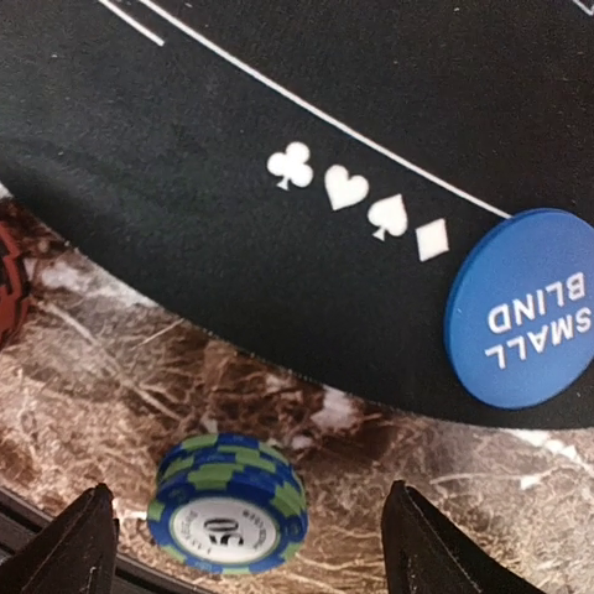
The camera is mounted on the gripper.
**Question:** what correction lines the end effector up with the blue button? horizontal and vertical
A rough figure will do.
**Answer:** 6cm to the right, 5cm up.

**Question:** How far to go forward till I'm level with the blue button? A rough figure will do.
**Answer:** ~1cm.

